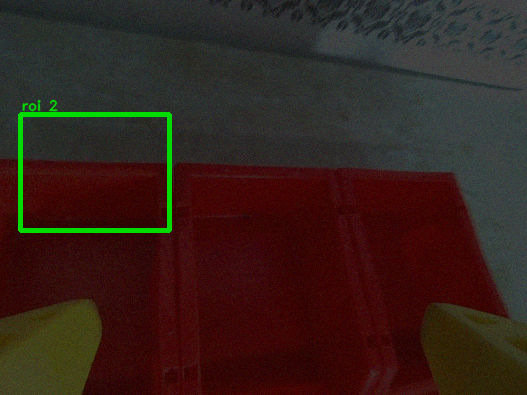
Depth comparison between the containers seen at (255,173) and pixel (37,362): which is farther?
The containers seen at (255,173).

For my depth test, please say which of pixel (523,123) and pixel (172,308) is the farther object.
Pixel (523,123).

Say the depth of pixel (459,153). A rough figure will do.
17 inches.

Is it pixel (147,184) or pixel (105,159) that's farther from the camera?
Pixel (105,159).

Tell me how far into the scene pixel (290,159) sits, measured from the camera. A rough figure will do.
13 inches.

